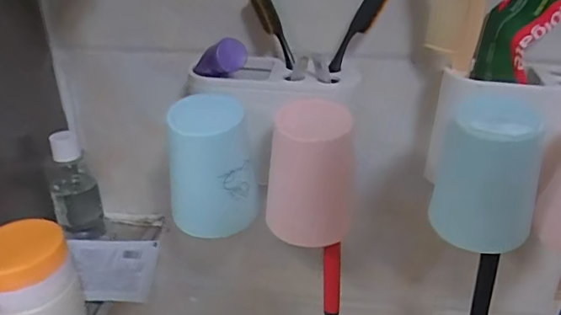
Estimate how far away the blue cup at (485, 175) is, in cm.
38.8
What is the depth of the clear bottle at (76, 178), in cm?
51.0
